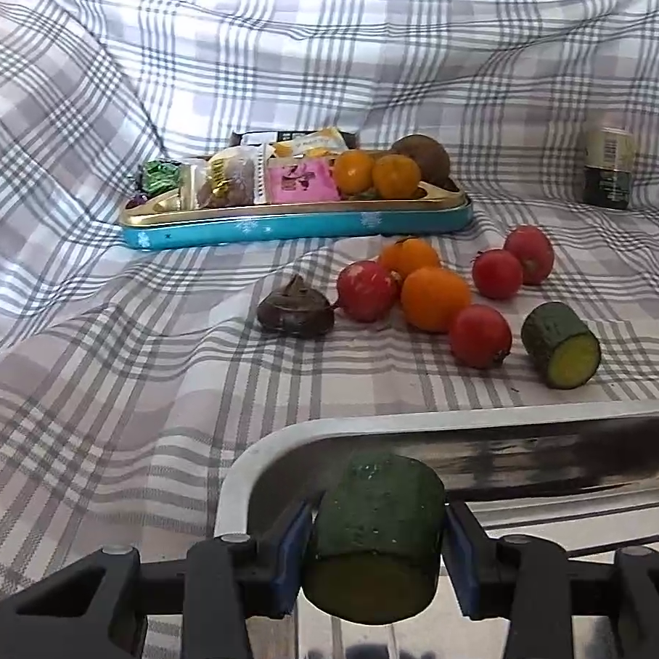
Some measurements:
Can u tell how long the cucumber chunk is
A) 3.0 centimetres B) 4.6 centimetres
B
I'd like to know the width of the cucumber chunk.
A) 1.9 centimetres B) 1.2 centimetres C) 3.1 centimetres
C
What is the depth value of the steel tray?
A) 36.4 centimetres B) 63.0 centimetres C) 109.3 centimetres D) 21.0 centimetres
D
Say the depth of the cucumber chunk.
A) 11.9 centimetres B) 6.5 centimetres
A
